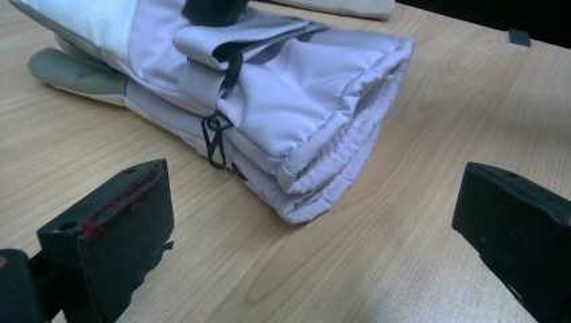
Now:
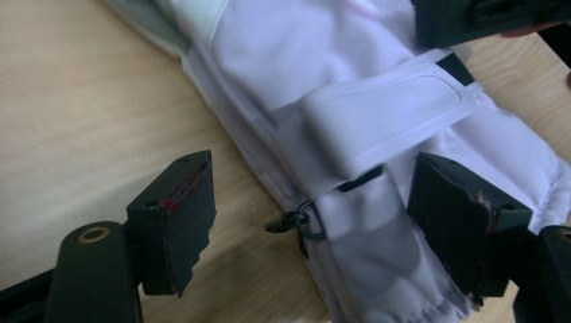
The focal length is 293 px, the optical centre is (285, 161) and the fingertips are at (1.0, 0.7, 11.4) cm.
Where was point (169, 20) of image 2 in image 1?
[108, 71]
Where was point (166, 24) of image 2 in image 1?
[108, 79]
